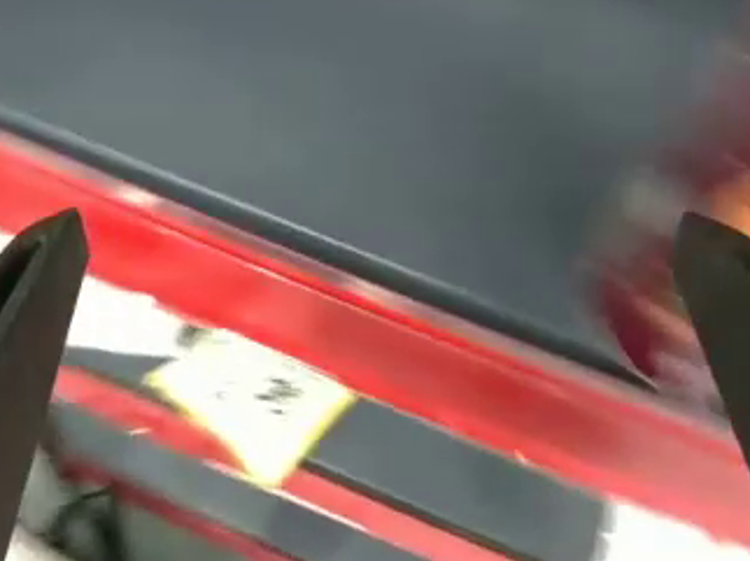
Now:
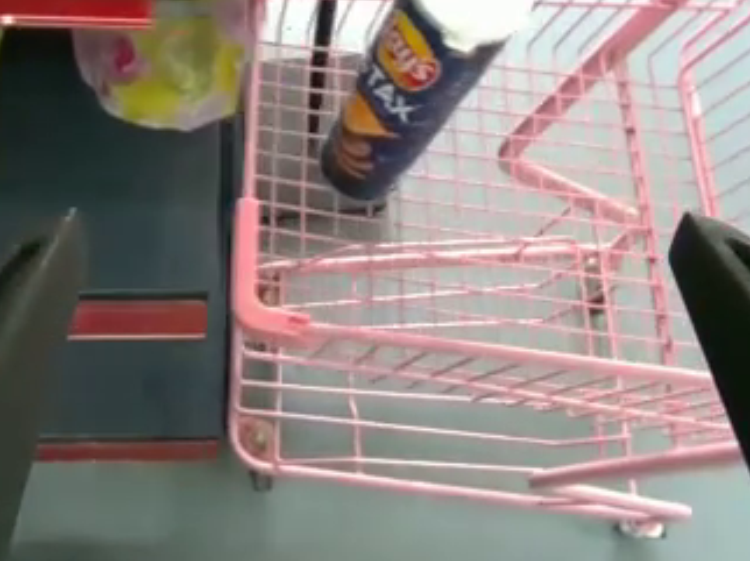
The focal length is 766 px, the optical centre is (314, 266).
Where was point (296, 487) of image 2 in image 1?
out of view
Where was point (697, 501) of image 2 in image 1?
out of view
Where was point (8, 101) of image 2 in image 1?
hidden
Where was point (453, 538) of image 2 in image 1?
out of view
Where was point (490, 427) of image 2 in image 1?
out of view
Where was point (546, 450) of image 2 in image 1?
out of view
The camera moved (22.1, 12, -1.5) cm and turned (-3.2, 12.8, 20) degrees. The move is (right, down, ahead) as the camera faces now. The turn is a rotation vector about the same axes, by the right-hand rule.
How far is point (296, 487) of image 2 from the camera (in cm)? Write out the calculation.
Same point in image 1: out of view, so can't triangulate
Depth: about 111.2 cm
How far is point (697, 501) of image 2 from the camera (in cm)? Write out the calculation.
Same point in image 1: out of view, so can't triangulate
Depth: about 118.2 cm
